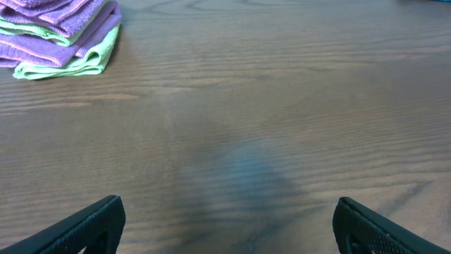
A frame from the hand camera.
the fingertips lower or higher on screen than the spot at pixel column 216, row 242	higher
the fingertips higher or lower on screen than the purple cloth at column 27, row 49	lower
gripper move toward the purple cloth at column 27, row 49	0.259 m left, then 0.034 m up, then 0.237 m forward
